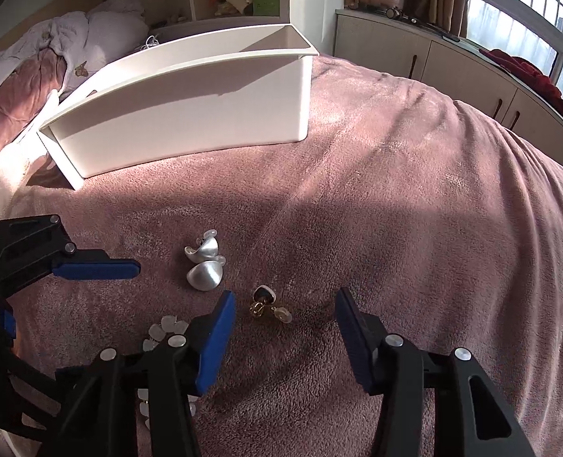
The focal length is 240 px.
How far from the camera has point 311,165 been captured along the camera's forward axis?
7.97 inches

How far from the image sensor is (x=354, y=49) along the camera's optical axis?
709mm

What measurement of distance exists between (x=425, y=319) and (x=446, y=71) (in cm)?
89.7

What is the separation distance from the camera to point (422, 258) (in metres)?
0.142

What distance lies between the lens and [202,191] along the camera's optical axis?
193mm

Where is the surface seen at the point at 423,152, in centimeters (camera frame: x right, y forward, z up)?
(14.6, 21.0, 7.9)

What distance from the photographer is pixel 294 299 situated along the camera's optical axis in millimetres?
137

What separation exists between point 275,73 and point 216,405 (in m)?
0.234

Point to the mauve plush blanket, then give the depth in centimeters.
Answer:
[404, 174], 19.1 centimeters

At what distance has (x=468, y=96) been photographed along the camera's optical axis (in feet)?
1.886

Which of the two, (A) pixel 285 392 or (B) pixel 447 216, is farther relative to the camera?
(B) pixel 447 216

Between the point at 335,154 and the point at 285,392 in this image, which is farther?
the point at 335,154

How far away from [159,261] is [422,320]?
18.1 cm

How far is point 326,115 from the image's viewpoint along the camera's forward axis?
0.252 metres

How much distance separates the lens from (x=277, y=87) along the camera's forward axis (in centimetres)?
18.0

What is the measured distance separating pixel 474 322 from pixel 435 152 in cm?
17.7

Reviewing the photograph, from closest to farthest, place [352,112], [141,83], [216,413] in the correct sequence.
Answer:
1. [216,413]
2. [141,83]
3. [352,112]

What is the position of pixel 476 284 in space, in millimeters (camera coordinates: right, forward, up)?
(135, 125, -38)

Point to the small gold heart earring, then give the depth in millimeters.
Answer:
[264,303], 136 millimeters
